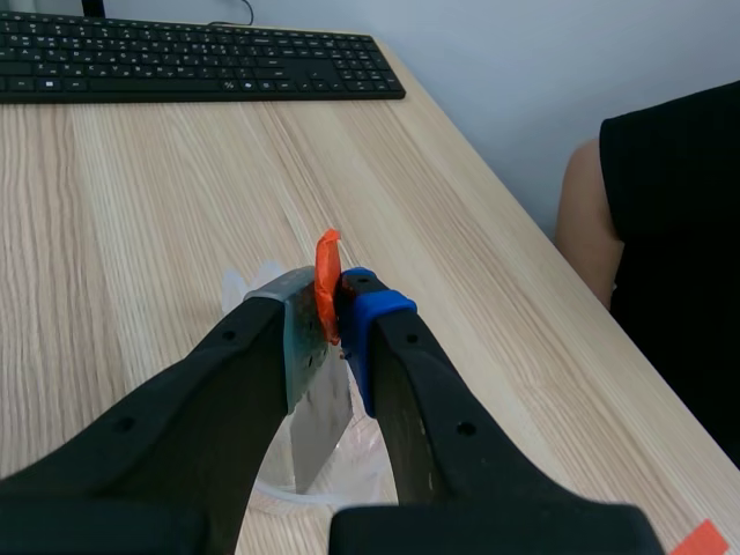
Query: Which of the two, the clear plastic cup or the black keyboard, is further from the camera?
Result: the black keyboard
